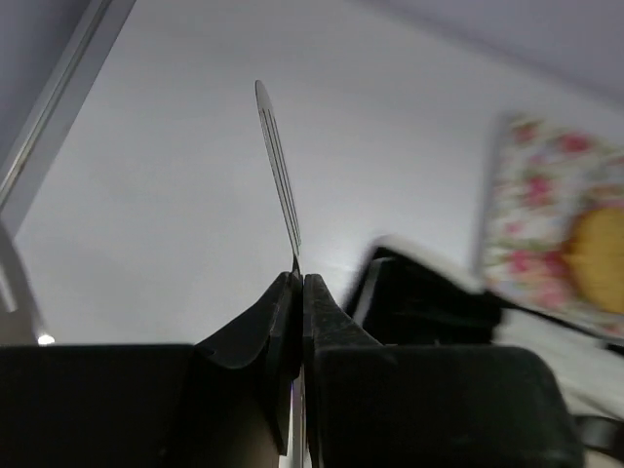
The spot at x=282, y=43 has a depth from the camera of 42 cm.
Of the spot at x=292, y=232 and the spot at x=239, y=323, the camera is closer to the spot at x=239, y=323.
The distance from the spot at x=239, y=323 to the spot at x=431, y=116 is 41 cm.
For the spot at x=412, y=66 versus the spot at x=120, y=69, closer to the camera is the spot at x=120, y=69.
